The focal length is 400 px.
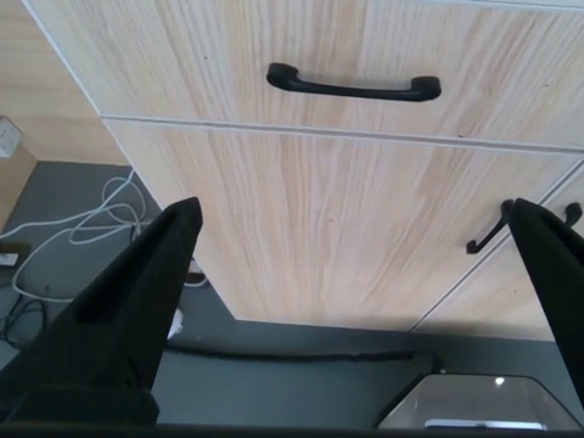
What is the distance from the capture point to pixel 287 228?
0.531m

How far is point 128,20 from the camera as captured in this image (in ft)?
0.928

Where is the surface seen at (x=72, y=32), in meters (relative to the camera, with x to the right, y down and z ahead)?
(-0.151, -0.129, 0.298)

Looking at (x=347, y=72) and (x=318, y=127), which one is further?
(x=318, y=127)

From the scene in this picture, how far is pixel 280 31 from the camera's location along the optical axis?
0.903 feet

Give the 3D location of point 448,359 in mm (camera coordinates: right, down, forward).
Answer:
(381, 342, 950)

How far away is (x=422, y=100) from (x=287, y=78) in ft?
0.333

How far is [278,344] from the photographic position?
0.988m

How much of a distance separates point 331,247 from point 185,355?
0.591m

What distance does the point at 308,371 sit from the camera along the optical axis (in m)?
0.956

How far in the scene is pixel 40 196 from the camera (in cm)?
119.4

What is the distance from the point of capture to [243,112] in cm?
35.0

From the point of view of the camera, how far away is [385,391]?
3.044 ft

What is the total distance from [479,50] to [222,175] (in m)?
0.274

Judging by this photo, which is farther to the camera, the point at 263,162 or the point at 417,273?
the point at 417,273

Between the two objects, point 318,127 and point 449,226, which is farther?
point 449,226

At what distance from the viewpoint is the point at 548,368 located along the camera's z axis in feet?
3.063

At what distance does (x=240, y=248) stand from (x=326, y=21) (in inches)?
15.56

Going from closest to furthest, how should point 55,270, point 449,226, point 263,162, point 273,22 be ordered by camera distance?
point 273,22
point 263,162
point 449,226
point 55,270

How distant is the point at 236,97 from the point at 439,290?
20.38 inches

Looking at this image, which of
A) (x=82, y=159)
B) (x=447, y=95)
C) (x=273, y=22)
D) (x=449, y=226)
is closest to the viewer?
(x=273, y=22)

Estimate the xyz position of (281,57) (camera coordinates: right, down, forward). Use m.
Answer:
(-0.007, -0.116, 0.295)

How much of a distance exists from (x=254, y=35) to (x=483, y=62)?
161mm
